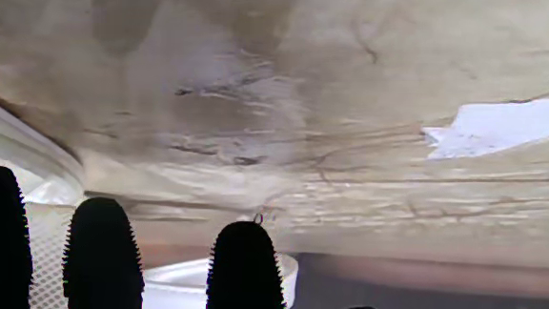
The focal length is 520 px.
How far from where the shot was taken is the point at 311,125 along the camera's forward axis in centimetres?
14.6

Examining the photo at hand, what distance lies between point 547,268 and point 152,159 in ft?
1.565

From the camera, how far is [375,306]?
0.550 m

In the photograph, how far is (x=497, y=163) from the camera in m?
0.178

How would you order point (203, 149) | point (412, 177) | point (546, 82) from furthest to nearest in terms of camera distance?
1. point (412, 177)
2. point (203, 149)
3. point (546, 82)

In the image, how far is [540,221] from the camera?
281 millimetres

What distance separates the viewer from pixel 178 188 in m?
0.233

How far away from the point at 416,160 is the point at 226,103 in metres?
0.072

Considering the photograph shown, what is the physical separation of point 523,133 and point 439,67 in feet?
0.161

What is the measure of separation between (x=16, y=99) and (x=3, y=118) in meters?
0.012

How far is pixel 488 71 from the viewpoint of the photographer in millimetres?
112

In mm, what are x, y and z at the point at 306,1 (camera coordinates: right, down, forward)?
(4, -23, 86)

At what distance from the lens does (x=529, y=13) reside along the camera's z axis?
0.091 m

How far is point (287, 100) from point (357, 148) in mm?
45

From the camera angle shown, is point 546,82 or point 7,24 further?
point 546,82

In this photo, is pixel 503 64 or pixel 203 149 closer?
pixel 503 64

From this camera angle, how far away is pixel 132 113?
0.447 feet

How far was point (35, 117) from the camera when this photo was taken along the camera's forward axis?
0.140m

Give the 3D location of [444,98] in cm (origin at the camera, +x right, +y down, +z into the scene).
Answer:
(3.4, -1.1, 12.5)

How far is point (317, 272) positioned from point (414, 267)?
3.60 inches

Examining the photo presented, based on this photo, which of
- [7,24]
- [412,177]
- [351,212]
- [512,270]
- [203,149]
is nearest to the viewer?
[7,24]

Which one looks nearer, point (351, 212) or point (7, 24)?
point (7, 24)

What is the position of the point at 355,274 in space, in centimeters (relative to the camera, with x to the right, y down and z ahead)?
(8.0, 12.4, 56.3)
